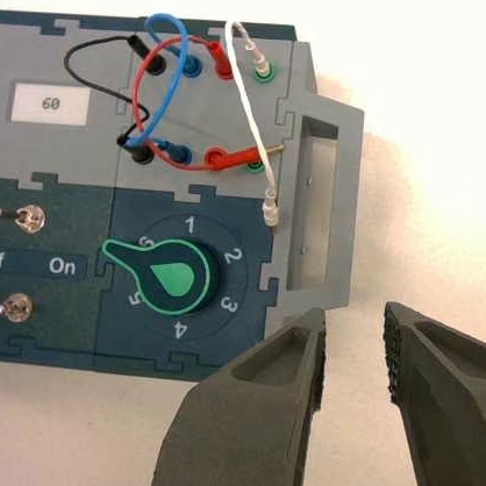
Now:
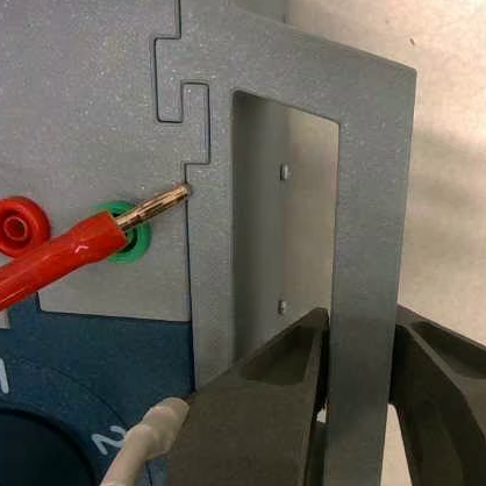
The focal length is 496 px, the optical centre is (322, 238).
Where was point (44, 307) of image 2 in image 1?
[217, 193]
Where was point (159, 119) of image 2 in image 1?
[276, 123]
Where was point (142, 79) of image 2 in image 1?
[271, 110]
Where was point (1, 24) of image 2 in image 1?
[226, 91]
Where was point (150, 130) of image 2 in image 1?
[272, 127]
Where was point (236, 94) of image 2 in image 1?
[303, 117]
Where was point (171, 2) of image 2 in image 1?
[285, 87]
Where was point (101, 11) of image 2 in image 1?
[261, 89]
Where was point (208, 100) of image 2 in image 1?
[294, 117]
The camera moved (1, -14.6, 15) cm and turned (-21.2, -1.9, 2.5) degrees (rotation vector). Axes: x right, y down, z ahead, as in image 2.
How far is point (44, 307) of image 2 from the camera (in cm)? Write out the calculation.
Match in image 1: (217, 193)
Lens distortion: small
Without the rotation = (217, 193) rotated by (21.2, 1.9, -2.5) degrees = (217, -2)
Disparity in y = -2 − 307 = -309 px
Pixels from centre = -2 − 238 = -240 px
Depth = (focal length × move down − pixels from centre × move ahead) / disparity = (496 × (-14.6) − (-240) × 15) / (-309) = (-7241.6 − (-3600)) / (-309) = -3641.6 / (-309) = 11.8 cm
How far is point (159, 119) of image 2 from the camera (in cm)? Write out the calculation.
Match in image 1: (276, 123)
Lens distortion: small
Without the rotation = (276, 123) rotated by (21.2, 1.9, -2.5) degrees = (276, -97)
Disparity in y = -97 − 119 = -216 px
Pixels from centre = -97 − 238 = -335 px
Depth = (focal length × move down − pixels from centre × move ahead) / disparity = (496 × (-14.6) − (-335) × 15) / (-216) = (-7241.6 − (-5025)) / (-216) = -2216.6 / (-216) = 10.3 cm
